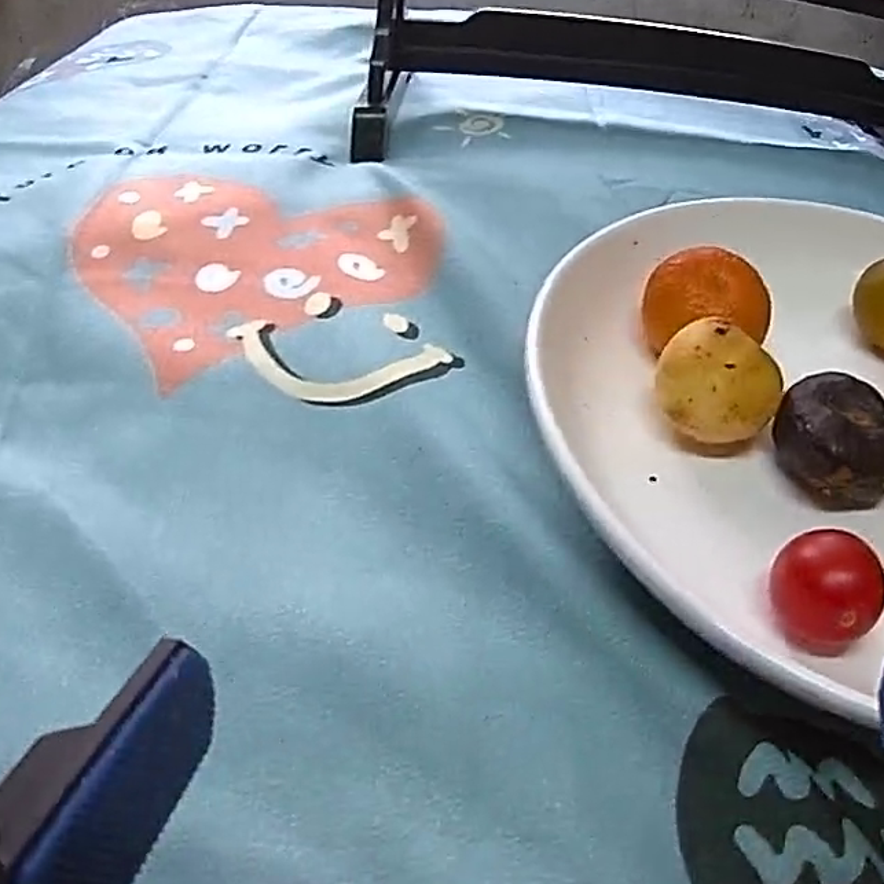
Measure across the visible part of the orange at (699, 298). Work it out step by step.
True size ≈ 4.4 cm
Endpoints: (641, 305), (768, 290)
Size in the image = √((768 - 641)² + (305 - 290)²) = 128 px
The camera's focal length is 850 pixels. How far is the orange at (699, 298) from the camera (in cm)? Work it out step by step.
Distance from the camera = focal length · true size / size in the image = 850 · 4.4 / 128 = 29.2 cm
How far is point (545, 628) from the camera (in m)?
0.209
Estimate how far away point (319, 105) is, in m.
0.461
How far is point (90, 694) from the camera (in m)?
0.174
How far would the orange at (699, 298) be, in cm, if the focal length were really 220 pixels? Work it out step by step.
Distance from the camera = focal length · true size / size in the image = 220 · 4.4 / 128 = 7.6 cm
